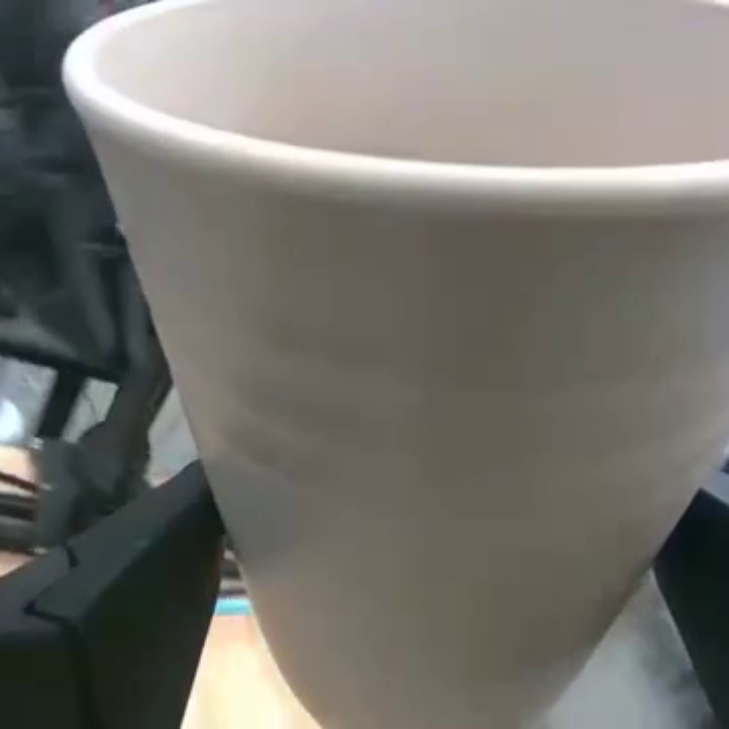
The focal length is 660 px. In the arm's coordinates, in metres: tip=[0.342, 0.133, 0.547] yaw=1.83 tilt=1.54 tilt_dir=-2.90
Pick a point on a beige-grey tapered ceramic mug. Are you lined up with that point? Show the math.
Beige-grey tapered ceramic mug: pixel (487, 205)
Where the gripper would land if lowered straight down: (424, 478)
Error right in the picture ~ -0.029 m (measured in the arm's xy plane; from this camera angle, the point appears right of the landing spot)
Error up in the picture ~ -0.051 m (measured in the arm's xy plane; from this camera angle, the point appears above the landing spot)
Picture right, in the arm's axes = (cos(yaw), sin(yaw)) = (cos(1.83), sin(1.83)) = (-0.256, 0.967)
Picture up, in the arm's axes = (-sin(yaw), cos(yaw)) = (-0.967, -0.256)
Move = error right * picture right + error up * picture up = -0.029 * (-0.256, 0.967) + (-0.051) * (-0.967, -0.256) = (0.057, -0.015) m
Target = tip + move = (0.342, 0.133) + (0.057, -0.015) = (0.399, 0.118) m
Length of the move = sqrt(0.057**2 + (-0.015)**2) = 0.059 m
Lined up (within 0.02 m)? 0.059 >= 0.02, so no
